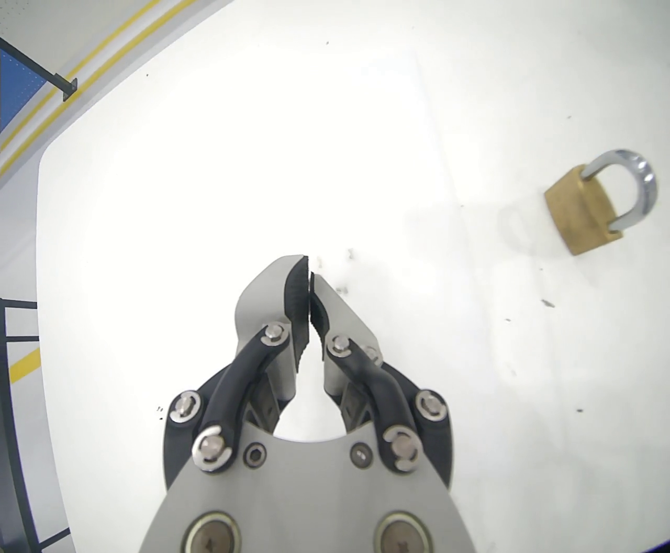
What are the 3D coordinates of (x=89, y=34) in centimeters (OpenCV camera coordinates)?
(-139.5, -150.1, 131.3)

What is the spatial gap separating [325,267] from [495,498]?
0.176 m

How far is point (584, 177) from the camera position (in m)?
0.124

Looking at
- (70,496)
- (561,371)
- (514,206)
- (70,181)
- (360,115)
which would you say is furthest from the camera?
(70,181)

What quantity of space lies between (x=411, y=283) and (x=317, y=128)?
0.151 metres

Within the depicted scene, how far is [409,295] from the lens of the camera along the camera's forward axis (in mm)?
166

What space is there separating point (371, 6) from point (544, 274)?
0.910 feet

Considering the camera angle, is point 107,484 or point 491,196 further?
point 107,484

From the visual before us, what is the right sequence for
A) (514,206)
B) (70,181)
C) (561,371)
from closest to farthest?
(561,371) < (514,206) < (70,181)

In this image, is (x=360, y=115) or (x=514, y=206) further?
(x=360, y=115)

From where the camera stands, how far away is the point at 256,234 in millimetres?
207

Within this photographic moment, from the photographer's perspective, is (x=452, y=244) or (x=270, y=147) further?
(x=270, y=147)

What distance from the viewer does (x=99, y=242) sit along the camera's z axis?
0.262m

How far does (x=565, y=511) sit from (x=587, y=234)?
0.160 meters

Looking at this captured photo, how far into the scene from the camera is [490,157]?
0.167 m

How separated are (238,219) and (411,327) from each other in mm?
163

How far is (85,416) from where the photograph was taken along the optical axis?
228mm

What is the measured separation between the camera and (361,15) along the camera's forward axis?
218 mm

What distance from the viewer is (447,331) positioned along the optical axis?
6.17 inches

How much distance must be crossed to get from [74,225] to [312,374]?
333mm

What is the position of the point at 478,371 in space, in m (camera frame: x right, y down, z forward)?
(0.098, 0.056, 0.149)

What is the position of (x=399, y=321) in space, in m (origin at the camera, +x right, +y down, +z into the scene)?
(0.055, 0.028, 0.165)

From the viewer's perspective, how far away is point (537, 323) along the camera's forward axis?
144 mm
